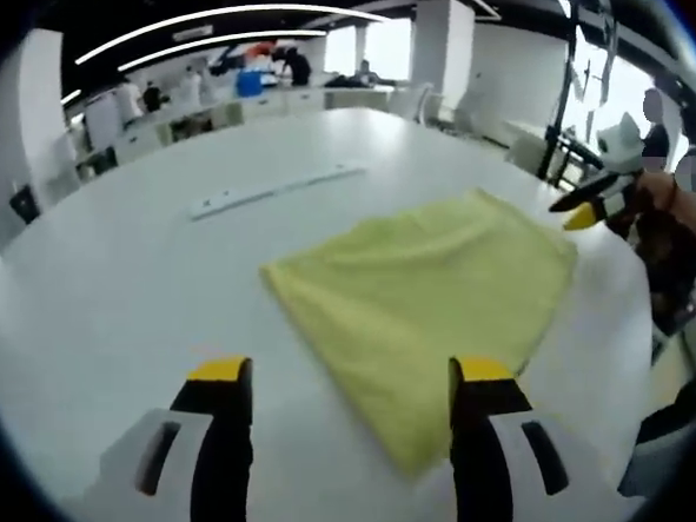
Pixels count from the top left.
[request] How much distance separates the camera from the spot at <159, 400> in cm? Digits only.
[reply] 12.0
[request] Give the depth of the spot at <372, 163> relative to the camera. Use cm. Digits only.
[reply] 42.6
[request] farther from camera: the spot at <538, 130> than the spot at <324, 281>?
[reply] Yes.
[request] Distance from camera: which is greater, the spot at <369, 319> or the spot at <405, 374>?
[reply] spot at <369, 319>
